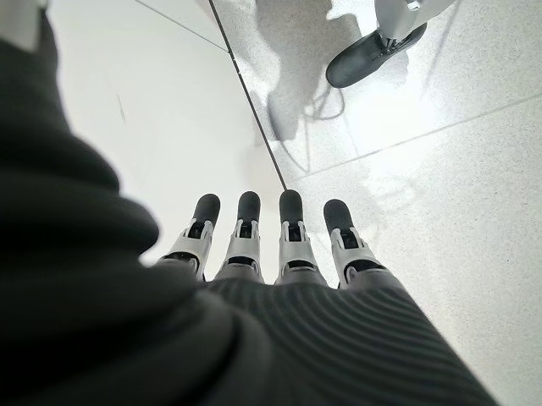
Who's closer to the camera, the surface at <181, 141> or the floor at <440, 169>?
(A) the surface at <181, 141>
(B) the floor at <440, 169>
A
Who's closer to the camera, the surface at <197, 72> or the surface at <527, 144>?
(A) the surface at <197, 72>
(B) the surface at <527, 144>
A
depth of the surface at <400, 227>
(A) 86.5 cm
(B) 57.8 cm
B
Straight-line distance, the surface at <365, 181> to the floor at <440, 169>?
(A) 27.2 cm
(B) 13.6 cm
B
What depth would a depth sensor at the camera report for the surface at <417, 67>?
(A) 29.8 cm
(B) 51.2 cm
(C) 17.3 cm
B
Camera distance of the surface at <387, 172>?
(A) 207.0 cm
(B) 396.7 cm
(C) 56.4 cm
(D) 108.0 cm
C
